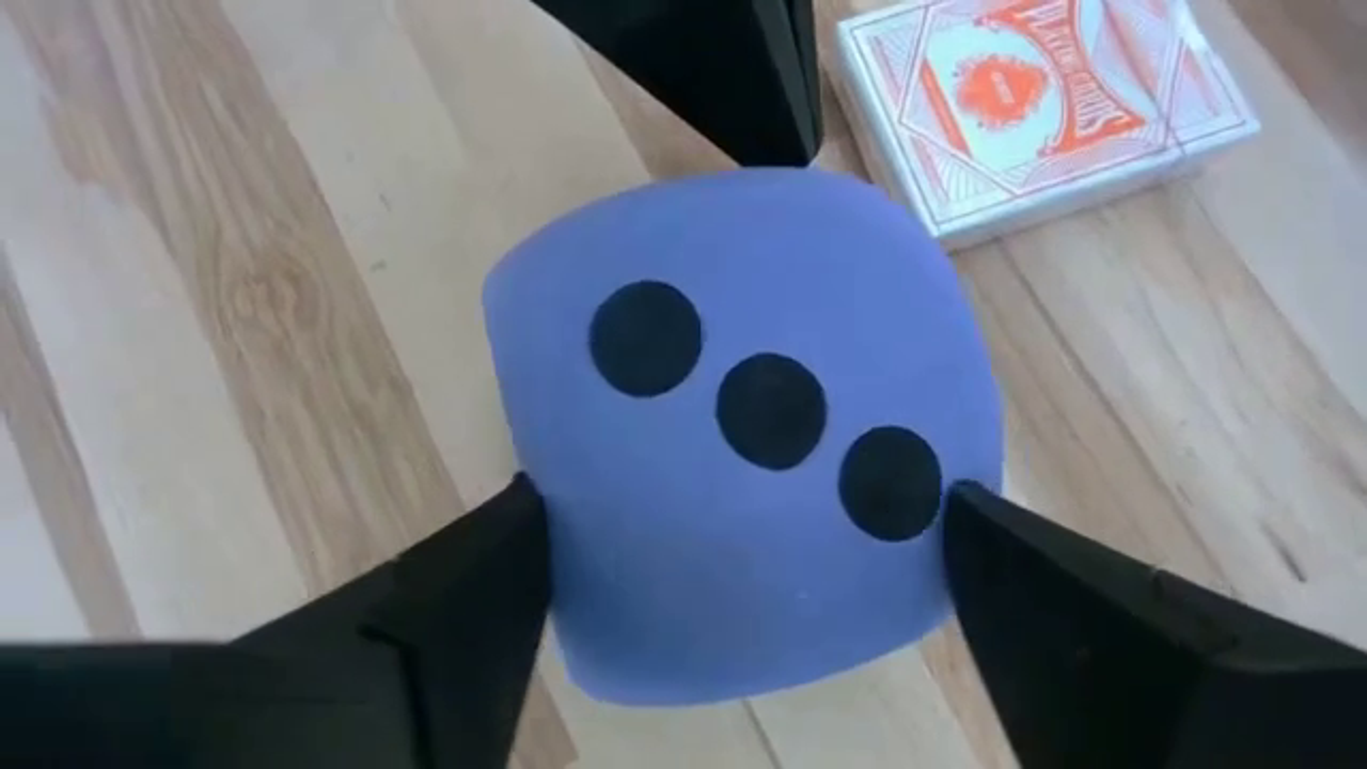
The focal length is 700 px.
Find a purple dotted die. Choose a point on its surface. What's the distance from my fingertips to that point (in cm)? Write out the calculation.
Where the fingertips would meet: pixel (751, 505), depth ~ 10.9 cm
Purple dotted die: pixel (752, 402), depth ~ 9.8 cm
Ahead = object depth - fingertip depth = 9.8 - 10.9 = -1.1 cm
Right of the fingertips ~ -0.1 cm
Down from the fingertips ~ -1.6 cm
Straight-line distance = sqrt(ahead**2 + right**2 + down**2) = sqrt((-1.1)**2 + (-0.1)**2 + (-1.6)**2) = 1.9 cm
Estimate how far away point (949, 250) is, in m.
0.185
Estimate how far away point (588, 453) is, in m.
0.096
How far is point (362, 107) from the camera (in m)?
0.201
